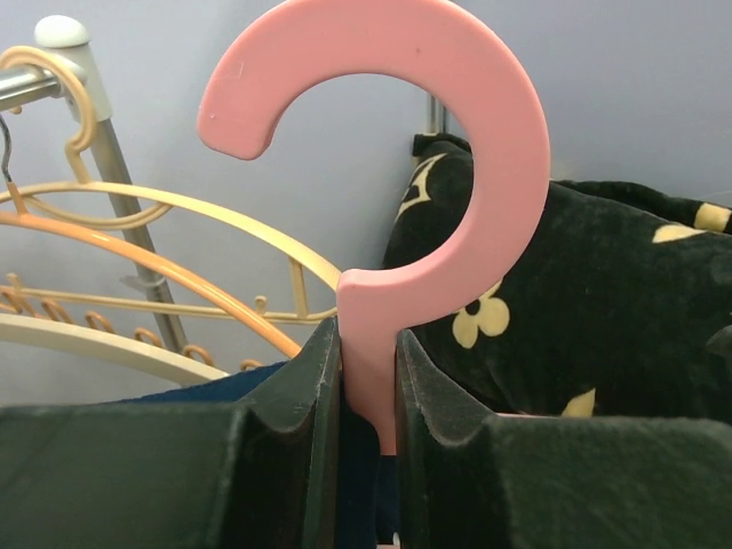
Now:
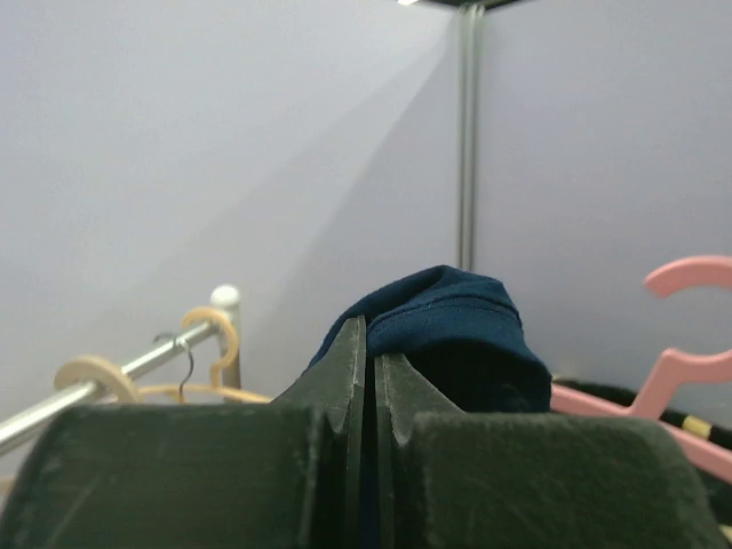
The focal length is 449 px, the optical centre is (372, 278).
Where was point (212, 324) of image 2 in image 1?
[43, 77]
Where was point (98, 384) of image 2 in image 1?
out of view
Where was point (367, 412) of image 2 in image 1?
on the gripper
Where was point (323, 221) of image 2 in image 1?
out of view
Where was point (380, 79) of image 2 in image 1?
out of view
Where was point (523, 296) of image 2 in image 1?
hidden
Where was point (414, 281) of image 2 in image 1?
moved
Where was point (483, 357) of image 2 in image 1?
moved
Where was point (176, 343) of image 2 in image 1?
out of view
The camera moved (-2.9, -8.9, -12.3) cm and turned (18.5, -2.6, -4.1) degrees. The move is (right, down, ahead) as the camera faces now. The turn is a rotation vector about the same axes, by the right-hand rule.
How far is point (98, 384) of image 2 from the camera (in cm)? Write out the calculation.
In image 1: out of view, so can't triangulate
Estimated depth ≈ 32.9 cm
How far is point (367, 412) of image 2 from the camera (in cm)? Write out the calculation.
In image 1: it moves with the camera, so can't triangulate
Estimated depth ≈ 9.7 cm
